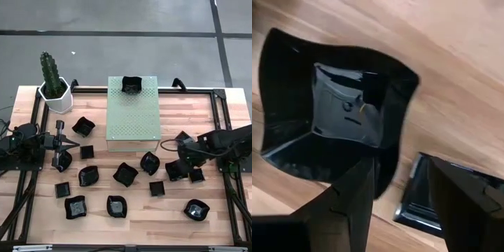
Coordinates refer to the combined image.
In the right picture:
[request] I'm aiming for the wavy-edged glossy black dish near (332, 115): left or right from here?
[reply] left
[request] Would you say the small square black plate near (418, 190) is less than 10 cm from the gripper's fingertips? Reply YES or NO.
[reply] YES
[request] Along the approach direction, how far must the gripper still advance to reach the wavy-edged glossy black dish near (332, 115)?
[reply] approximately 56 mm
